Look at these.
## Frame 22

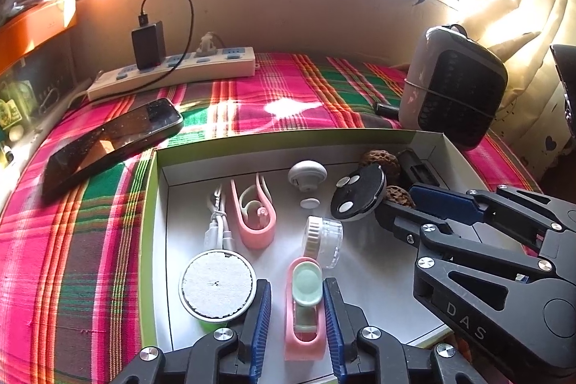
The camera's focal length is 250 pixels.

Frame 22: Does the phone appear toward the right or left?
left
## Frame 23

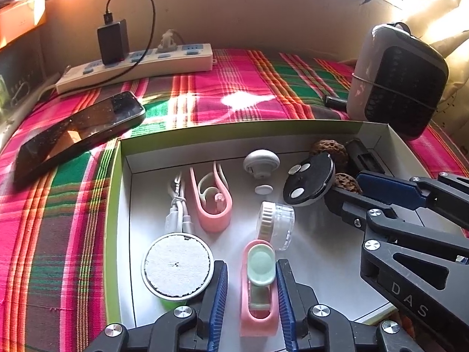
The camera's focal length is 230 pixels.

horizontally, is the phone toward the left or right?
left
